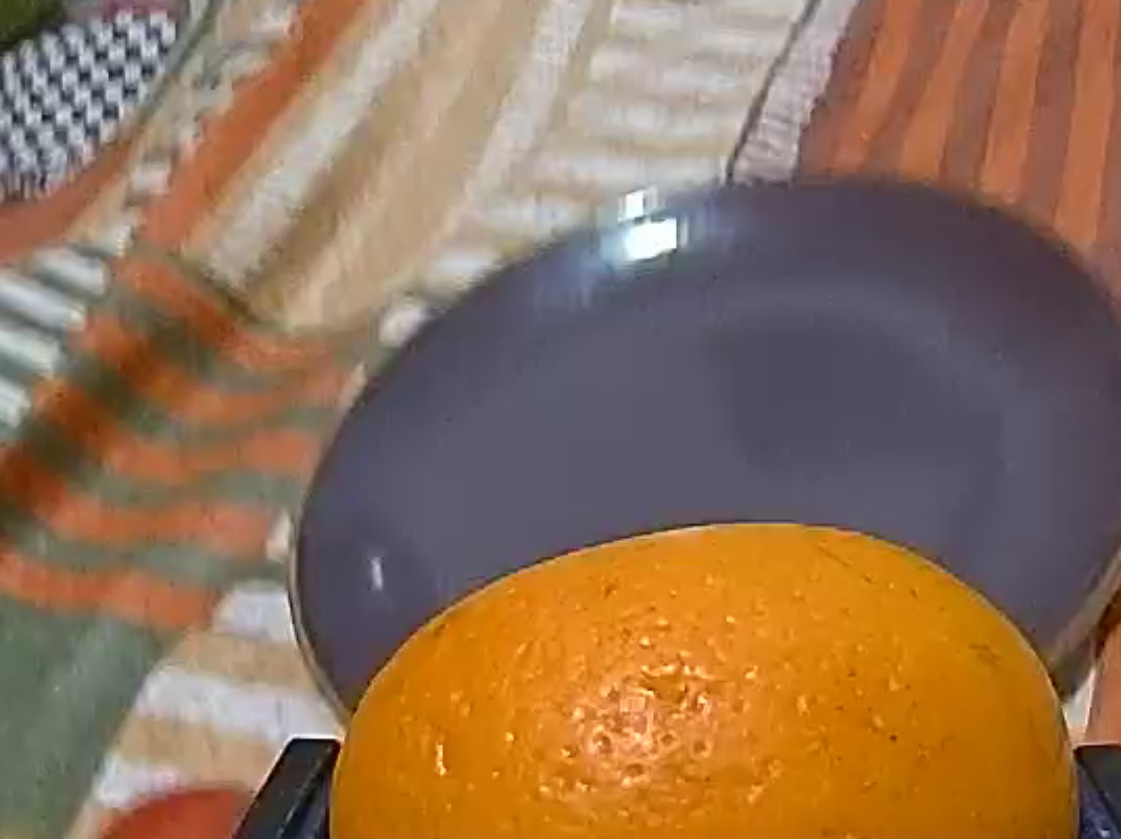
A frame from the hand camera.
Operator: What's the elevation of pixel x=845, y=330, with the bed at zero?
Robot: approx. 0.0 centimeters
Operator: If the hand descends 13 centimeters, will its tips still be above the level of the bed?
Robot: no
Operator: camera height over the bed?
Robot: approx. 19.2 centimeters
